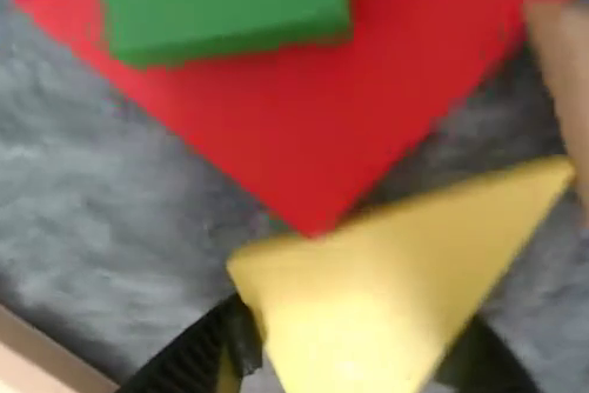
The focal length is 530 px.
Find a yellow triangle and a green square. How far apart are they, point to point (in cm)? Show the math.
Yellow triangle: pixel (361, 306), depth ~ 10.6 cm
Green square: pixel (179, 5), depth ~ 7.7 cm
Gap across the image ~ 5.6 cm
Depth gap = 10.6 - 7.7 = 2.9 cm
Straight-line distance = sqrt(gap across the image**2 + depth gap**2) = sqrt(5.6**2 + 2.9**2) = 6.3 cm
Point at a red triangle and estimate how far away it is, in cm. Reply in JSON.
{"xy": [305, 124], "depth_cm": 9.6}
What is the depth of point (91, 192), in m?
0.106
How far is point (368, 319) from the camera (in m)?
0.107
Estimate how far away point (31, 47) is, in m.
0.096
